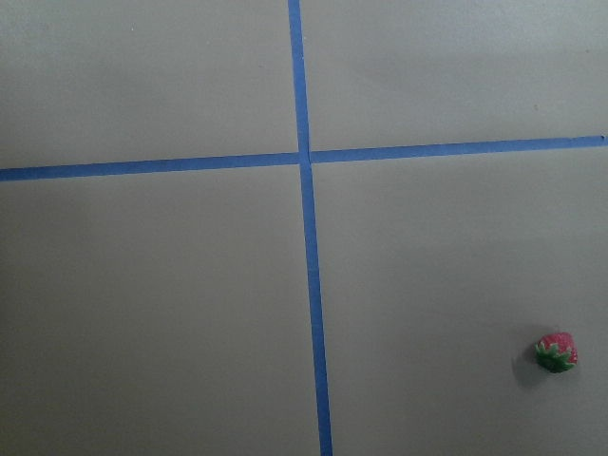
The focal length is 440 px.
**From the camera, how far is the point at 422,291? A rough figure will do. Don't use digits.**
Fifteen inches.

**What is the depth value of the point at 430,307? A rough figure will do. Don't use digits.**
Fifteen inches.

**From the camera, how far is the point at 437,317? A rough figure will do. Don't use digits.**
Fifteen inches.

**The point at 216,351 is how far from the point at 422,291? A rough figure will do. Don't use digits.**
Seven inches.

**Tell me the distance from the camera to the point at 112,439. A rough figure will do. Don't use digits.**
Fourteen inches.

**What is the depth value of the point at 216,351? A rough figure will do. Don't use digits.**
Fourteen inches.

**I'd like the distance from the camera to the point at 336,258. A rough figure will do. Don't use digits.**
Fourteen inches.

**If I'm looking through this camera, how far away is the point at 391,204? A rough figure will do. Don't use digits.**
Fifteen inches.

